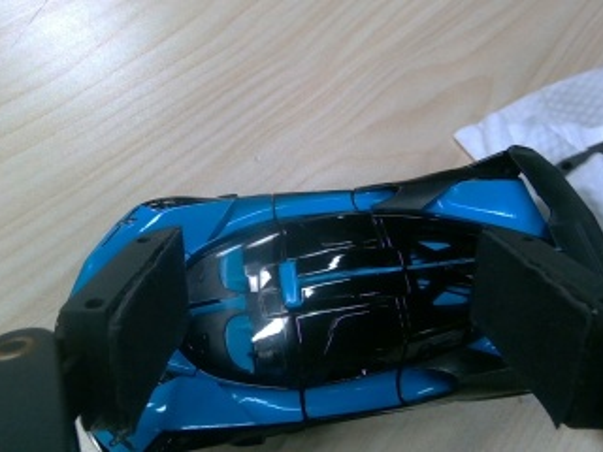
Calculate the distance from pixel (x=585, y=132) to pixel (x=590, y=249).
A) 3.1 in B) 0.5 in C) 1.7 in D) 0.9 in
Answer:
A)
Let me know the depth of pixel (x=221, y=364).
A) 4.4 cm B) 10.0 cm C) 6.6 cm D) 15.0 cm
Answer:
B)
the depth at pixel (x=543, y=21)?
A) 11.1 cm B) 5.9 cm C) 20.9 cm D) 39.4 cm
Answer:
C)
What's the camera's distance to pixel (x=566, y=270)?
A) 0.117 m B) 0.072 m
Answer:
B)
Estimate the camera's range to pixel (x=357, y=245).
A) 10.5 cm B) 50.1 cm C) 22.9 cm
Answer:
A)
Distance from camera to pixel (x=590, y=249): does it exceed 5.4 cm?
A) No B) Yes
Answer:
B)
